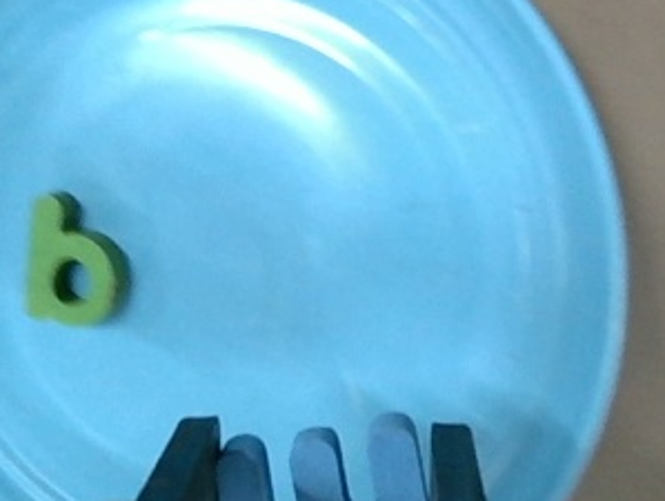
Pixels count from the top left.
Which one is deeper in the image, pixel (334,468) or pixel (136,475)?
pixel (136,475)
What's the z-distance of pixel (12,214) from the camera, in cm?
around 22.9 cm
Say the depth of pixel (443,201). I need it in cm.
around 20.7 cm
